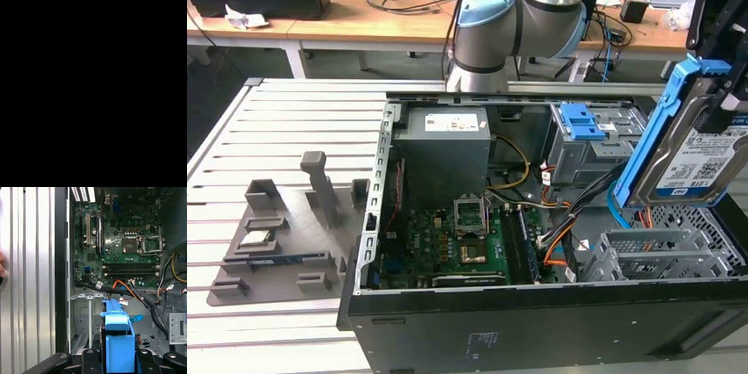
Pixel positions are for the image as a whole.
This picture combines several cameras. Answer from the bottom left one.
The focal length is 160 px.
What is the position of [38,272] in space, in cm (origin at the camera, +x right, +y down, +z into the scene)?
(-16.6, -2.3, 47.8)

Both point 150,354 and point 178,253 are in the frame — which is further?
point 178,253

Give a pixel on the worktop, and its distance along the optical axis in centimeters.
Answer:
(27, 284), 48.0 centimeters

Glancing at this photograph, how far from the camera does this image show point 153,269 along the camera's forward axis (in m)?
0.420

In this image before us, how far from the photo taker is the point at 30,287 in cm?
47.9

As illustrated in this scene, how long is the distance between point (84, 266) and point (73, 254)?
4.4 centimetres

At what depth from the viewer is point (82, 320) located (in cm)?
45.7

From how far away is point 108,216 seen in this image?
17.57 inches

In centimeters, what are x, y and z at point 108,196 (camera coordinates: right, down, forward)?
(4.2, -22.6, 41.3)

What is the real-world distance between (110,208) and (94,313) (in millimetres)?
309

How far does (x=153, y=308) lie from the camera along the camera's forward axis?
0.354m

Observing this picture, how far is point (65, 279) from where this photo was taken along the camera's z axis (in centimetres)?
29.5

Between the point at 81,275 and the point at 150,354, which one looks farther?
the point at 81,275

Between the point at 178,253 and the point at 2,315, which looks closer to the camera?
the point at 178,253

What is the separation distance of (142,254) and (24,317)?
396 millimetres

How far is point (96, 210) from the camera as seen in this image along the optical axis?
1.478 ft

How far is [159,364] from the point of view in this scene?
0.108 metres

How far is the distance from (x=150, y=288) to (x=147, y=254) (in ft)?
0.325
